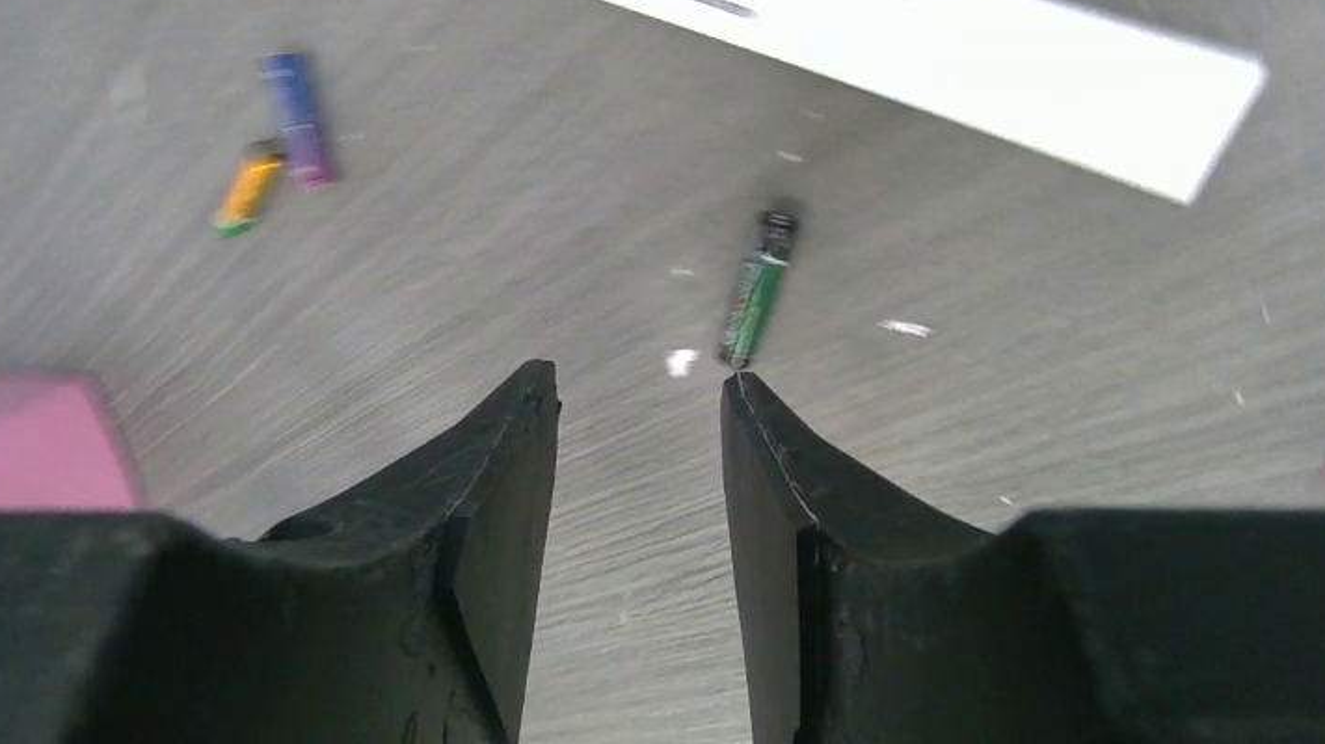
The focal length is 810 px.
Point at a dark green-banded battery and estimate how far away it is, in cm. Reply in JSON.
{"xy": [756, 291], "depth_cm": 21.3}
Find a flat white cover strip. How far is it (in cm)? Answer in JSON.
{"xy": [903, 28], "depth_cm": 17.7}
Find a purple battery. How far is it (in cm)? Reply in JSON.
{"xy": [300, 119], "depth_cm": 25.9}
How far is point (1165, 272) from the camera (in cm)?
17.0
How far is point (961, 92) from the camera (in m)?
0.176
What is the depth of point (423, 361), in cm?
28.1
